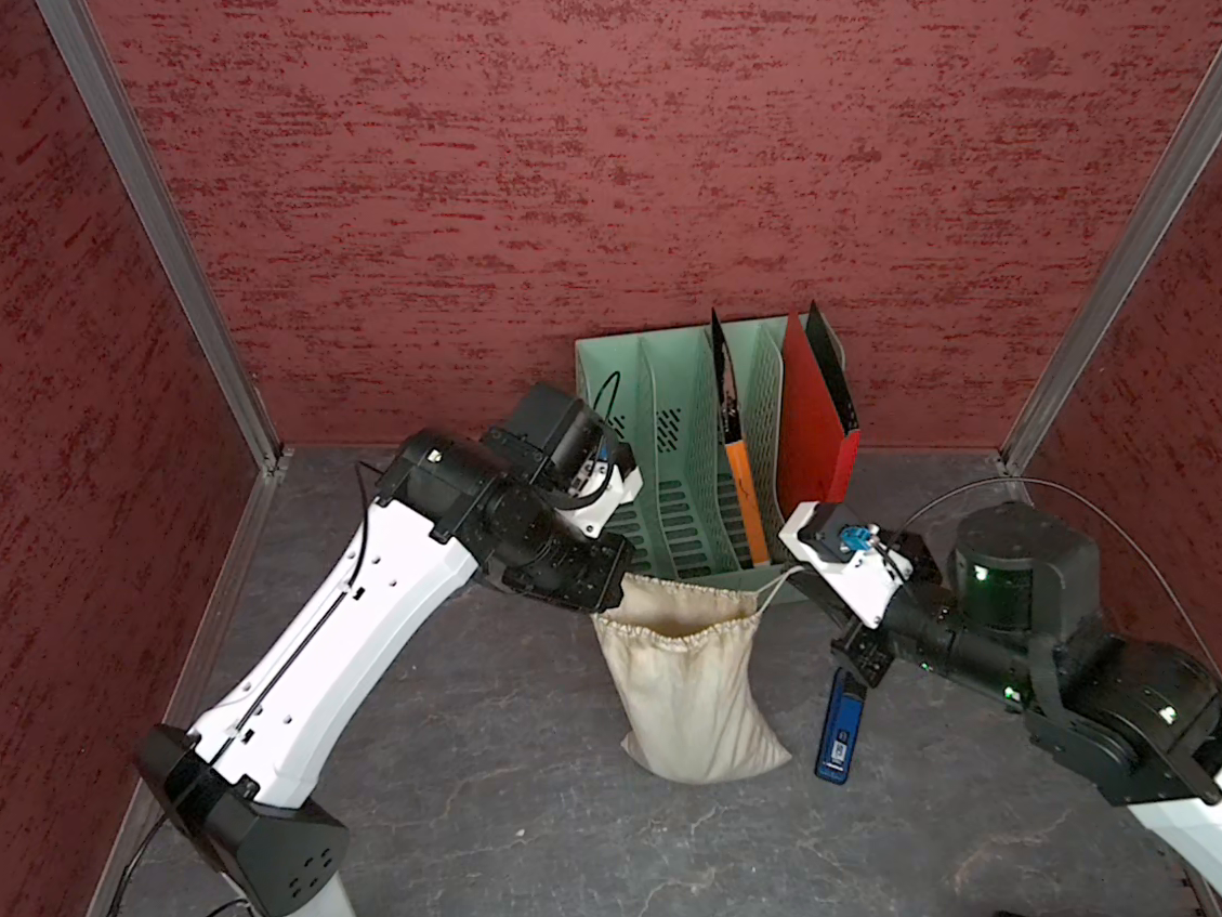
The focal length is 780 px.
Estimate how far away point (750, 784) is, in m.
0.902
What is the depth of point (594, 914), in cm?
81.4
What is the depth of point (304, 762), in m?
0.443
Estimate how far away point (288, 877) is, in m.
0.457
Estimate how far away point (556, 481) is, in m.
0.562
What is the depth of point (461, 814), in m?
0.876
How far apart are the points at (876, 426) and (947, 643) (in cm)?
80.1
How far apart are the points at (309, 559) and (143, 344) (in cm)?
33.8
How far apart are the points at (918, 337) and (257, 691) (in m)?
0.986
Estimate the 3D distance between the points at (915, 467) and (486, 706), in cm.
75.2
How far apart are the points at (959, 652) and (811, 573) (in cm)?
13.4
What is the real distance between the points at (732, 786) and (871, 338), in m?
0.642
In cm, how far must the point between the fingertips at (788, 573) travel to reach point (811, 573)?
3.1
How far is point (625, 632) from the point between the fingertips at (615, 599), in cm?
5.5
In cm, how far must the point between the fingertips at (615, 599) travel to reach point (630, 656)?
5.6
